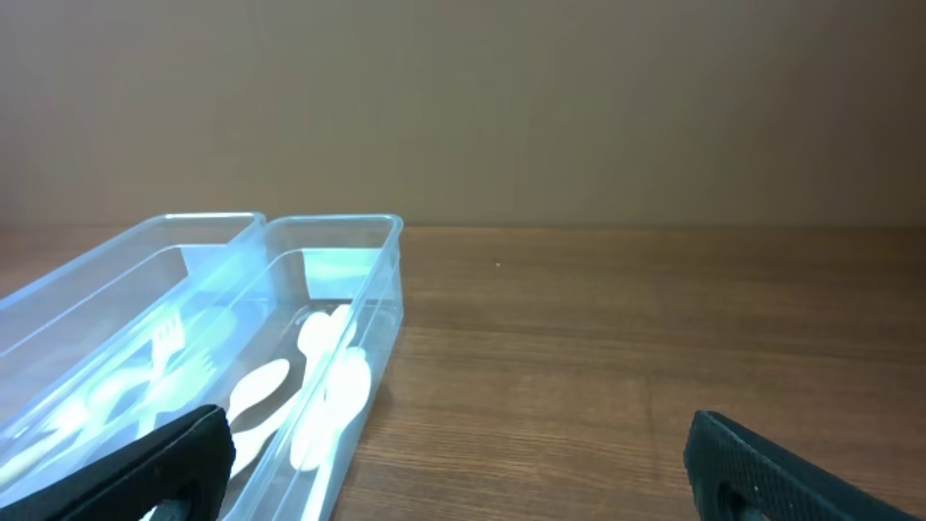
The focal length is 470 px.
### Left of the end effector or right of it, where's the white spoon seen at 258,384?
Left

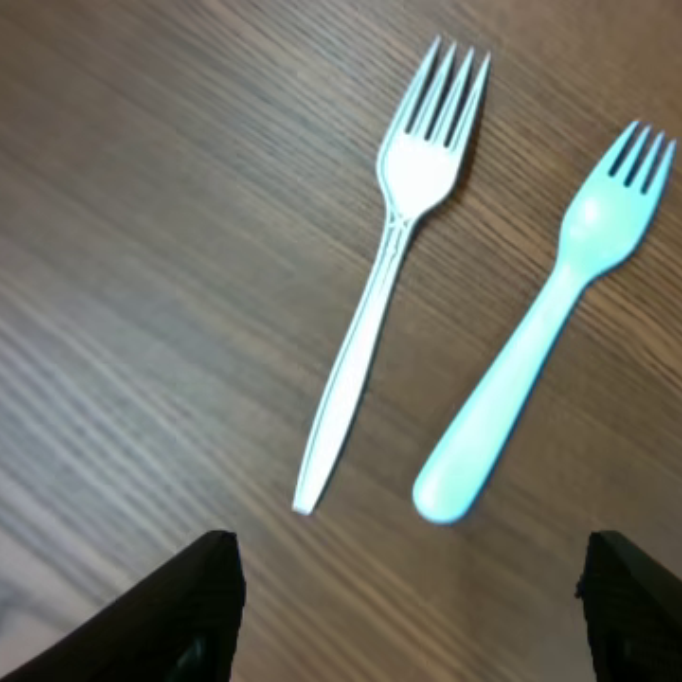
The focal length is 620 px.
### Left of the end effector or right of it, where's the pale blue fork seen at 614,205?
Right

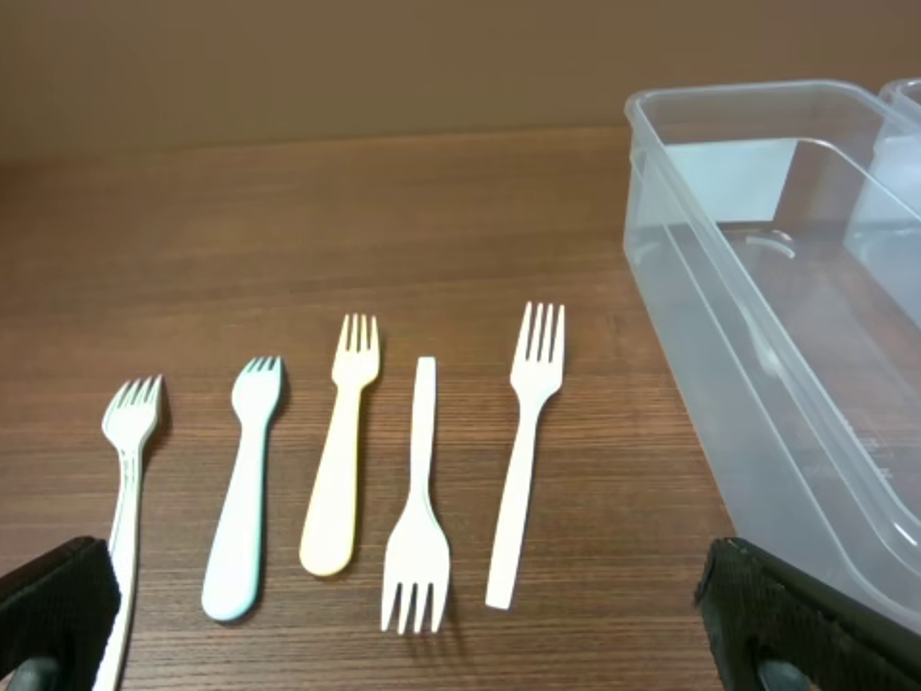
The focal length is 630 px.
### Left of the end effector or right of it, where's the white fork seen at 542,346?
Right

